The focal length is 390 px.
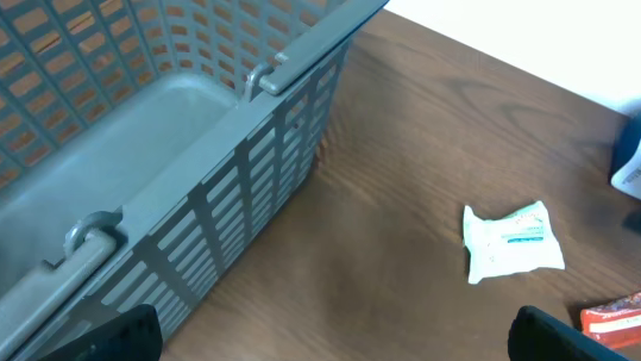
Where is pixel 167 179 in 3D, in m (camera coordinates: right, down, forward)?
(-0.064, 0.000, 0.164)

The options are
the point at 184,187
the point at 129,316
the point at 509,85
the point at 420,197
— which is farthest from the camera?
the point at 509,85

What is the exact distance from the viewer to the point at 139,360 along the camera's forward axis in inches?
3.41

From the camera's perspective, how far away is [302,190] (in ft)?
1.55

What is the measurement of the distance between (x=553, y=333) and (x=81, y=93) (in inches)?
18.72

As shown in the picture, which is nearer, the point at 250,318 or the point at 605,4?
the point at 250,318

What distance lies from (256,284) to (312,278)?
0.06 metres

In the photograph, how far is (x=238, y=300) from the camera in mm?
403

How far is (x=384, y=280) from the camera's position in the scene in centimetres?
42.4

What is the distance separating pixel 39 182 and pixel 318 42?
37.9 centimetres

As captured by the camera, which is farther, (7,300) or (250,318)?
(250,318)

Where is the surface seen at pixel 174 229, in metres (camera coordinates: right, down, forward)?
(-0.079, 0.026, 0.210)

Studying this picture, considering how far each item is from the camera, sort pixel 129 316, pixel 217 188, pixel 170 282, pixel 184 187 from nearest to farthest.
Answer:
pixel 129 316, pixel 184 187, pixel 217 188, pixel 170 282

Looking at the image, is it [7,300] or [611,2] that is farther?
[611,2]

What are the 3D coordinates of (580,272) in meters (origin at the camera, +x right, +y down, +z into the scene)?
(0.311, 0.109, 0.444)

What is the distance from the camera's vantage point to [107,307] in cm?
19.6

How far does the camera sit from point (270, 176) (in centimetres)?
31.0

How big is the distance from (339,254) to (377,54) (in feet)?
1.10

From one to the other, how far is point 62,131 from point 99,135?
0.129 feet

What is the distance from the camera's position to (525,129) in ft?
1.81

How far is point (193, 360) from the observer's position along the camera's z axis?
0.37 metres

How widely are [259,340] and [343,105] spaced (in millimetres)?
324

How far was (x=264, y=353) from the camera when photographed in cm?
38.0
